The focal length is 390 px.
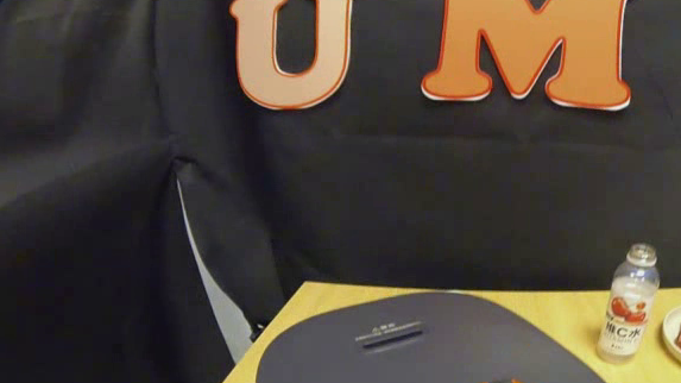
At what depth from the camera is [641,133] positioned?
48.7 cm

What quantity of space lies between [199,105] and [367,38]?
16.76 inches

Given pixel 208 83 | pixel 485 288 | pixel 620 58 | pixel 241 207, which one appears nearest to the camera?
pixel 620 58

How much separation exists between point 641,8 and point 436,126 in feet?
1.424

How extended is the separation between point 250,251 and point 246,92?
0.433 m

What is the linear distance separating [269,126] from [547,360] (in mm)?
679

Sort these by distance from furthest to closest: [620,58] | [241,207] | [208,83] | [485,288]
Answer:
1. [241,207]
2. [208,83]
3. [485,288]
4. [620,58]

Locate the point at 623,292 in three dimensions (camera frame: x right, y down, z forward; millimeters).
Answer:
(324, 136, 338)

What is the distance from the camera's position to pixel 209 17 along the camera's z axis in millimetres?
748

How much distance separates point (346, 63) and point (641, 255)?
0.570 m

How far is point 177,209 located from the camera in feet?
2.853

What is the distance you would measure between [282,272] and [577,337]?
0.715 m

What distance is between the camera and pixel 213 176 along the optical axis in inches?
34.50

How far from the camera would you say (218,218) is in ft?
2.980

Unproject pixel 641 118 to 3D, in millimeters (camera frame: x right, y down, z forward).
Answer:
(485, -158, 479)

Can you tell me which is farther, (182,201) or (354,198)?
(182,201)

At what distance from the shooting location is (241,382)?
19.45 inches

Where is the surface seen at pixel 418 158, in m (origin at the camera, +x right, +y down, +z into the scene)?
(0.133, -0.064, 0.643)

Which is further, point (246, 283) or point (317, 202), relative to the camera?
point (246, 283)

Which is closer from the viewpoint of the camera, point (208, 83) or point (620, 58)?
point (620, 58)

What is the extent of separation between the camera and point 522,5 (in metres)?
0.497

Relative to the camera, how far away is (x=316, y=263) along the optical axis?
840mm

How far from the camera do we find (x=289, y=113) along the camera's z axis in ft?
2.360
